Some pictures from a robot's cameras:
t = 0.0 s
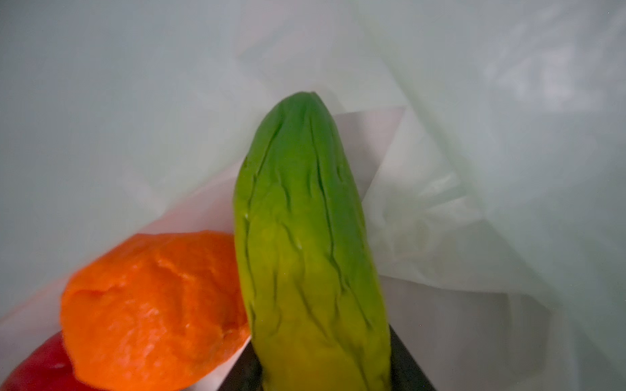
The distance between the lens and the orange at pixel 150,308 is 76 millimetres.
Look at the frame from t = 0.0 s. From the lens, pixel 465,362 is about 94 millimetres away.
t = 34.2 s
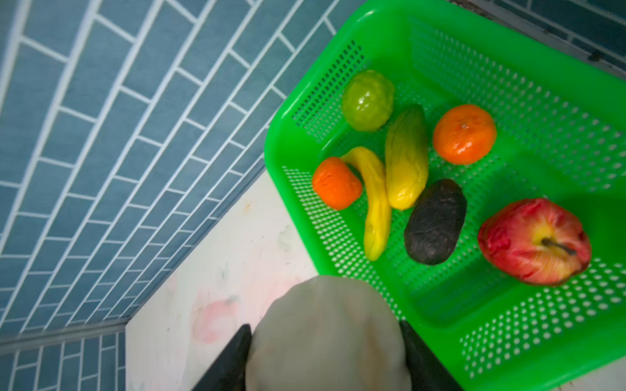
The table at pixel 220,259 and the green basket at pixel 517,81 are 566 millimetres apart.
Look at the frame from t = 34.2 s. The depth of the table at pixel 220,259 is 529 millimetres.
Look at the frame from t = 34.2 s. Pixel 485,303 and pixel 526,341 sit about 76 millimetres from each other.
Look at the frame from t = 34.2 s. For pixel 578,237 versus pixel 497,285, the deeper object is pixel 497,285.
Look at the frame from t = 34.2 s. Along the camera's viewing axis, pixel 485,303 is 231 millimetres out.
